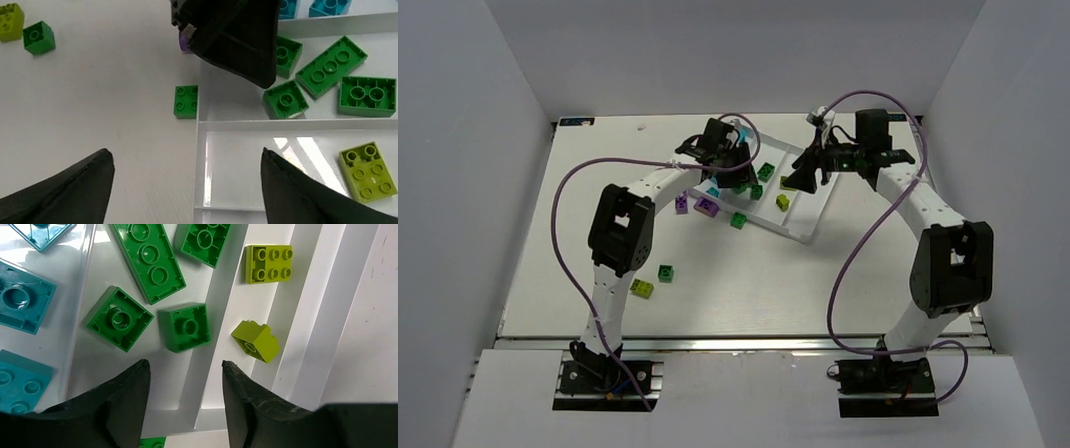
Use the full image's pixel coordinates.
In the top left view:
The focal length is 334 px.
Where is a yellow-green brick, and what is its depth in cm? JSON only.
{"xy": [368, 171], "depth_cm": 28.6}
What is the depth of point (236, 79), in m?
0.360
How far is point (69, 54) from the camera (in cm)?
43.2
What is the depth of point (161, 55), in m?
0.398
